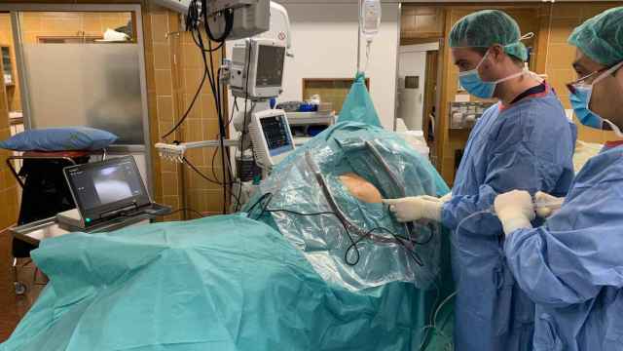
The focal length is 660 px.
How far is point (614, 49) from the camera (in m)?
1.50
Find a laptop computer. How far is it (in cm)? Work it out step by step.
Location: (107, 193)
Edges: (71, 194), (169, 208)
Apparent size = √((169 - 71)² + (208 - 194)²) = 99 px
True size ≈ 37.4 cm
Depth = focal length · true size / apparent size = 660 · 37.4 / 99 = 249.3 cm
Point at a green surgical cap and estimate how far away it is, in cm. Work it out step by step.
Location: (489, 32)
Edges: (453, 26), (525, 46)
Apparent size = √((525 - 453)² + (46 - 26)²) = 75 px
True size ≈ 22.4 cm
Depth = focal length · true size / apparent size = 660 · 22.4 / 75 = 197.1 cm
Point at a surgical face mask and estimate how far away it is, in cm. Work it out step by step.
Location: (479, 84)
Edges: (460, 83), (525, 71)
Apparent size = √((525 - 460)² + (83 - 71)²) = 66 px
True size ≈ 20.3 cm
Depth = focal length · true size / apparent size = 660 · 20.3 / 66 = 203.0 cm
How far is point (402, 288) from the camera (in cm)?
188.5
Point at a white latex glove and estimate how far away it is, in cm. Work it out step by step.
Location: (416, 208)
Edges: (383, 201), (440, 209)
Apparent size = √((440 - 383)² + (209 - 201)²) = 58 px
True size ≈ 17.5 cm
Depth = focal length · true size / apparent size = 660 · 17.5 / 58 = 199.1 cm
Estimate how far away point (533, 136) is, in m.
1.83
